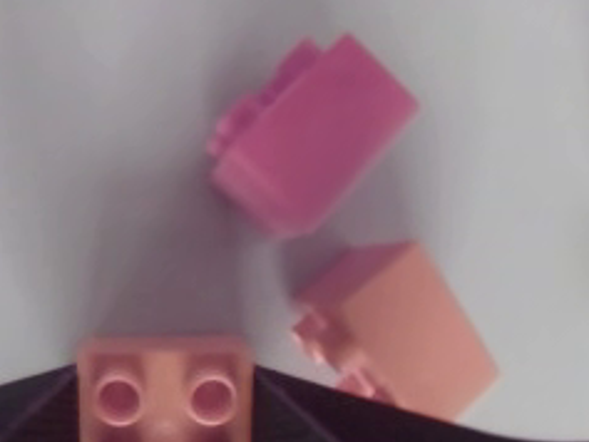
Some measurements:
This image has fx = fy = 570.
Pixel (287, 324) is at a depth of 12.0 centimetres.
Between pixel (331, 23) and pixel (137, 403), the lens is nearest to pixel (137, 403).
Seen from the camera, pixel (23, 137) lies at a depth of 10.9 centimetres.
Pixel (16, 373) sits 10.4 centimetres from the camera.
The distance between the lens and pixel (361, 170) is 9.4 centimetres.
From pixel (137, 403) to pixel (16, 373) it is 3.4 centimetres.
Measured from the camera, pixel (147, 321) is 11.3 centimetres away.
